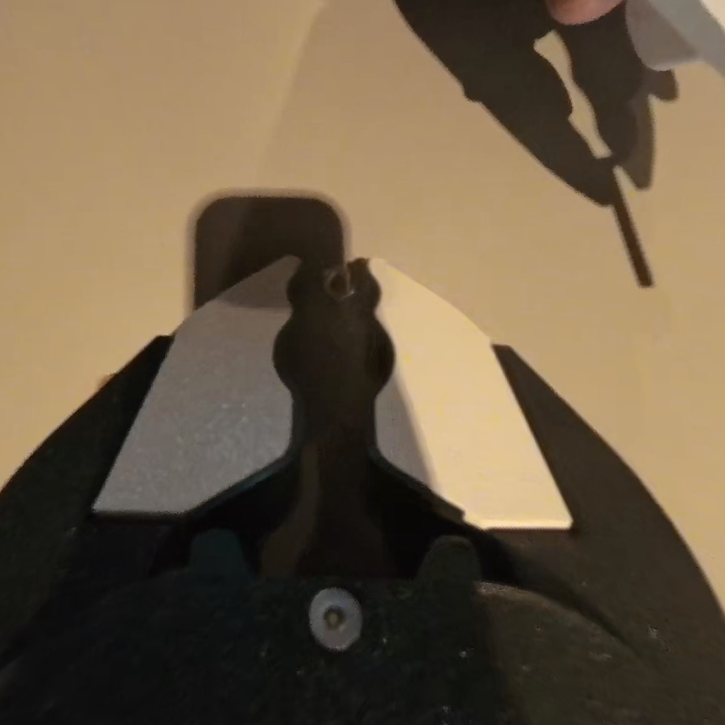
From this vantage point, how far off is pixel (x=162, y=621)?
A. 0.027 m
B. 0.014 m
C. 0.051 m
C. 0.051 m
Which is further off, pixel (x=620, y=70) or pixel (x=74, y=15)?
A. pixel (x=620, y=70)
B. pixel (x=74, y=15)
A. pixel (x=620, y=70)
Give the depth of pixel (x=230, y=193) relative to the camera.
A. 0.070 m
B. 0.141 m
B. 0.141 m
